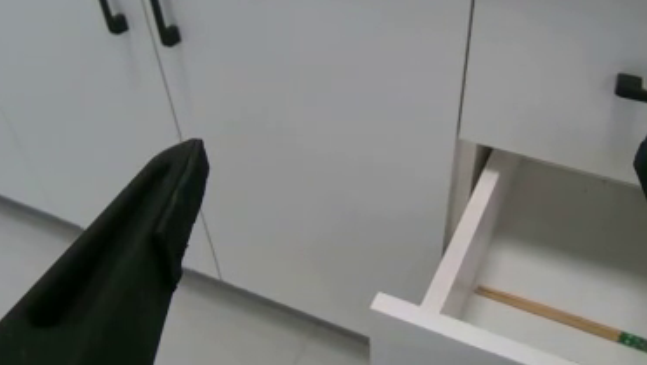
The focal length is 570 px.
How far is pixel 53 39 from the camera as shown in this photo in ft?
2.703

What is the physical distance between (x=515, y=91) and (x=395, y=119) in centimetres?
13.9

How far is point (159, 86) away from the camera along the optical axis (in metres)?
0.777

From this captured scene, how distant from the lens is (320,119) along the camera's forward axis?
2.223ft

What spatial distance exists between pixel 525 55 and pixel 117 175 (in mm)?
678

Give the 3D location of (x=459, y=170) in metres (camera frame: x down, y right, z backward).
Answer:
(-0.013, 0.154, -0.633)

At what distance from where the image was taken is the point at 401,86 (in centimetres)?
59.6

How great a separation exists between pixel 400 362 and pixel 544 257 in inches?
12.56

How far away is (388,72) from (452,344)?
296mm

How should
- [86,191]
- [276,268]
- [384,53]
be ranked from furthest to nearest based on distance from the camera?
[86,191], [276,268], [384,53]

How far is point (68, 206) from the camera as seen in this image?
108.4cm

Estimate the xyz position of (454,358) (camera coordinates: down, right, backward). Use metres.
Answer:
(0.134, 0.099, -0.422)

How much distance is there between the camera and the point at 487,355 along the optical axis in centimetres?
40.2

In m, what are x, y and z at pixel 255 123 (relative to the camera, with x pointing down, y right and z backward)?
(-0.073, -0.083, -0.731)

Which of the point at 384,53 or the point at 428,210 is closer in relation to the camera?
the point at 384,53

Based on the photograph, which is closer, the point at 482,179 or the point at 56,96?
the point at 482,179

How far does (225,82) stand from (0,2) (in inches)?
14.17

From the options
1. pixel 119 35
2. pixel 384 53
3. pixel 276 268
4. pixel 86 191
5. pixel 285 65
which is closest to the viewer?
pixel 384 53

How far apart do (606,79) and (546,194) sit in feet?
0.979

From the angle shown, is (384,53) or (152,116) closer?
(384,53)

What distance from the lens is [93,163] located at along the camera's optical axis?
3.155 feet

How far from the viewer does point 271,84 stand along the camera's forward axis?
68.0 centimetres

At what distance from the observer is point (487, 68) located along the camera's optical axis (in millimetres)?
538
